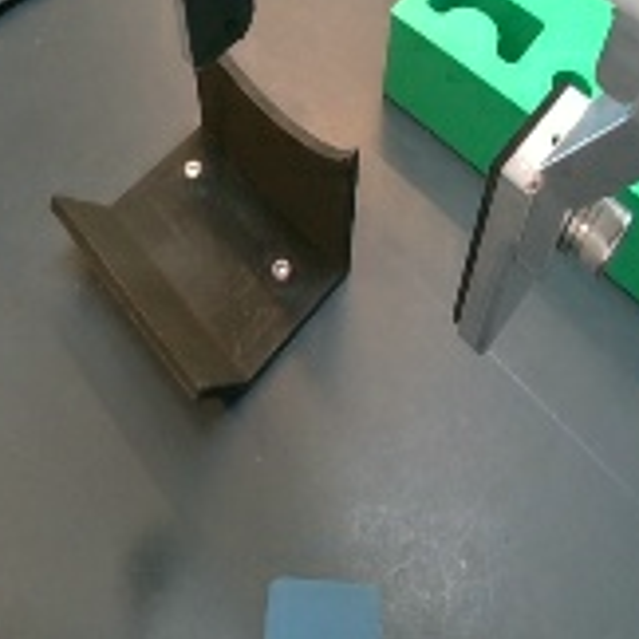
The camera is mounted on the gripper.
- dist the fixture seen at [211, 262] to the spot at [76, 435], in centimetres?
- Roughly 10 cm.
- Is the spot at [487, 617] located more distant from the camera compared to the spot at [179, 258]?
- No.
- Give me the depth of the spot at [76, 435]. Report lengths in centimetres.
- Roughly 31 cm.
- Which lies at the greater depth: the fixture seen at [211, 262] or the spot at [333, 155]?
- The fixture seen at [211, 262].
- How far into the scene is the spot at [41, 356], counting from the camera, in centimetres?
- Roughly 32 cm.
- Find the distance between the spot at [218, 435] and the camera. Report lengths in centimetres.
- Roughly 31 cm.
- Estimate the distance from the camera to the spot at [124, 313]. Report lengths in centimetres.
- Roughly 33 cm.
